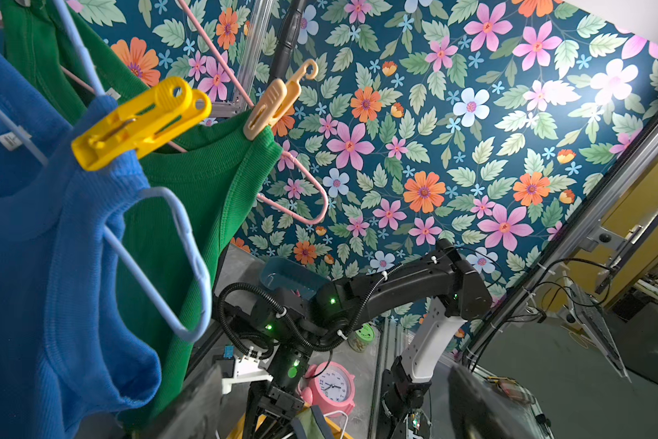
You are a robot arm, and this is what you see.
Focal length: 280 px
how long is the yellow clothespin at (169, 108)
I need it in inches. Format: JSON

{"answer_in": 2.3}

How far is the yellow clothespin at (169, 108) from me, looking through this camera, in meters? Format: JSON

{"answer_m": 0.112}

